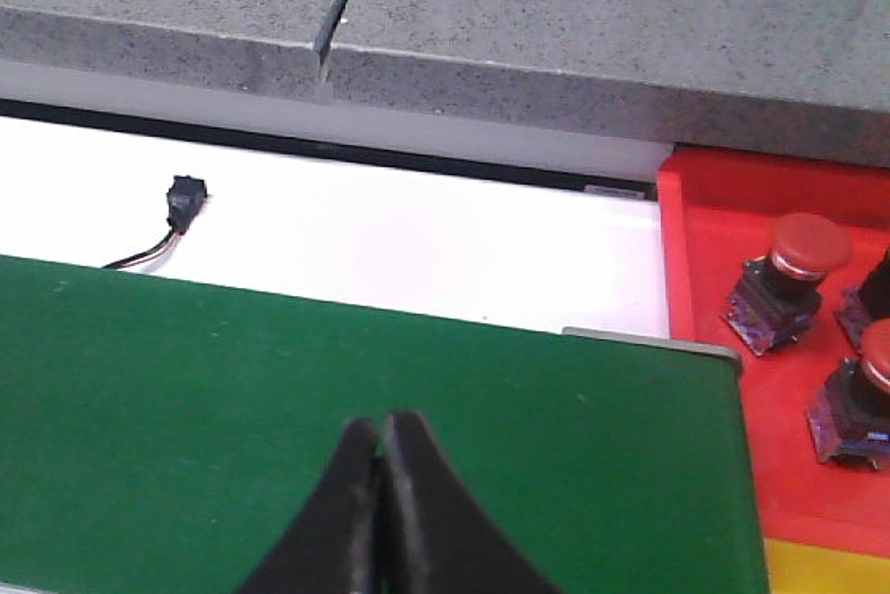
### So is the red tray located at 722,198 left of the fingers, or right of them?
Right

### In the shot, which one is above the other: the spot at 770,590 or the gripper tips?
The gripper tips

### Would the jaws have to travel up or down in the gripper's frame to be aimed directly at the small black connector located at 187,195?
Down

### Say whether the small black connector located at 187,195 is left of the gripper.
Yes

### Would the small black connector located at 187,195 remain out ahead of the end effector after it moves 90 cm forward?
No

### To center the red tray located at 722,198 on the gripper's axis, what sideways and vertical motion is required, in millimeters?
212 mm to the right, then 65 mm down

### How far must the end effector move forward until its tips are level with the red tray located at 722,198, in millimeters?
383 mm

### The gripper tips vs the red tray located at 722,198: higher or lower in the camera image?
Lower

